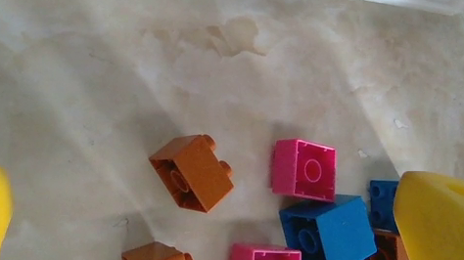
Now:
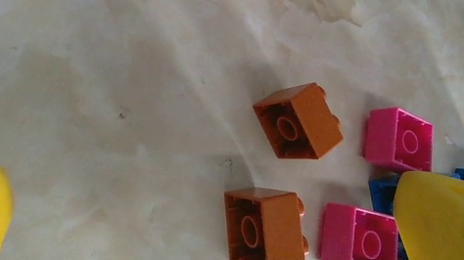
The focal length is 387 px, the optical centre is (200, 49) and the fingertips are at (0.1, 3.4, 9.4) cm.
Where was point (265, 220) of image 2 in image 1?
out of view
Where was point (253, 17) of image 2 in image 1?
[145, 66]
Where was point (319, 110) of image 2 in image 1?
[205, 163]
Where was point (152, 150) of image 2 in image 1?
[37, 225]
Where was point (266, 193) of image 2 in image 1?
[156, 255]
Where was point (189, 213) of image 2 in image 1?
out of view
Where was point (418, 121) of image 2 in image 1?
[320, 148]
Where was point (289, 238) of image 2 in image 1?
out of view
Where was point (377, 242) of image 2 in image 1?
out of view
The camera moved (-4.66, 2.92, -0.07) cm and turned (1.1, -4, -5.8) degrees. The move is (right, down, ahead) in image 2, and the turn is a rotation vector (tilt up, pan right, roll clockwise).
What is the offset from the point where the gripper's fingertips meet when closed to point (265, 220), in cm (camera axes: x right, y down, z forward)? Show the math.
Same point in image 1: out of view, so can't triangulate
Depth by eye: about 15.7 cm
Right of the camera = (x - centre x) * depth / focal length = (265 - 200) * 15.7 / 387 = 2.6 cm
Down from the camera = (y - centre y) * depth / focal length = (220 - 49) * 15.7 / 387 = 6.9 cm
Offset = (right, down, depth) - fingertips = (2.6, 6.9, 15.7) - (0.1, 3.4, 9.4) = (2.5, 3.5, 6.3) cm
Between the fingers? no
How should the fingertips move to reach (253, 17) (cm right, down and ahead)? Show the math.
Same point in image 1: (145, 66)
Lens distortion: small
Without the rotation = (145, 66) rotated by (-1.1, 4, 5.8) degrees = (170, 69)
Disparity in x = 170 - 253 = -83 px
Pixels from centre = 170 - 200 = -30 px
Depth = (focal length * move right - pixels from centre * move ahead) / disparity = (387 * (-4.66) - (-30) * (-0.07)) / (-83) = (-1803.42 - 2.1) / (-83) = -1805.52 / (-83) = 21.8 cm
Right of the camera = (x - centre x) * depth / focal length = (253 - 200) * 21.8 / 387 = 3.0 cm
Down from the camera = (y - centre y) * depth / focal length = (17 - 49) * 21.8 / 387 = -1.8 cm
Offset = (right, down, depth) - fingertips = (3.0, -1.8, 21.8) - (0.1, 3.4, 9.4) = (2.9, -5.2, 12.4) cm
Between the fingers? no
